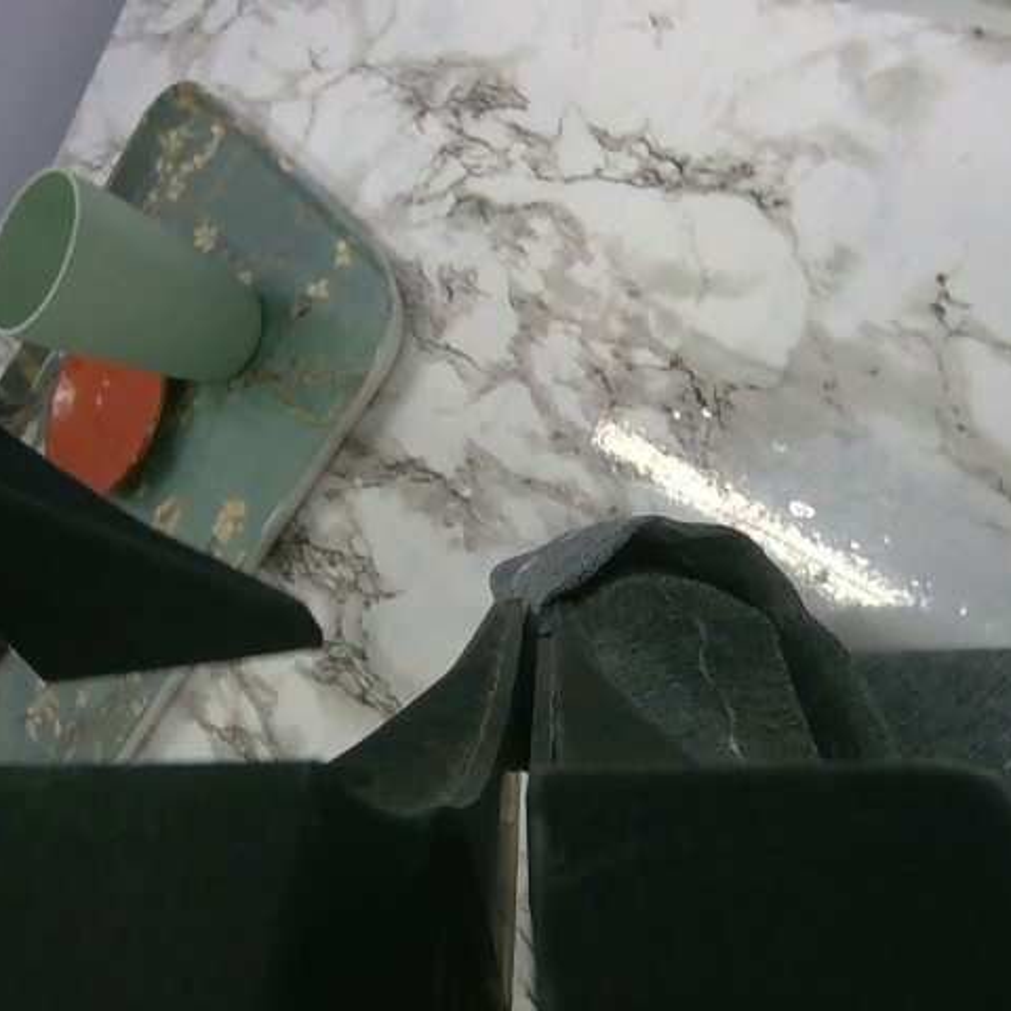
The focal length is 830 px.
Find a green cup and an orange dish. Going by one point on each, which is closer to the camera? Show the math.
Green cup: pixel (116, 285), depth ≈ 35.8 cm
Orange dish: pixel (100, 418), depth ≈ 47.7 cm
Comparison: 35.8 < 47.7
Closer to the camera: green cup
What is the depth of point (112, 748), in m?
0.45
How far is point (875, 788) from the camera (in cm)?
3.3
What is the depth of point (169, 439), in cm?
46.2
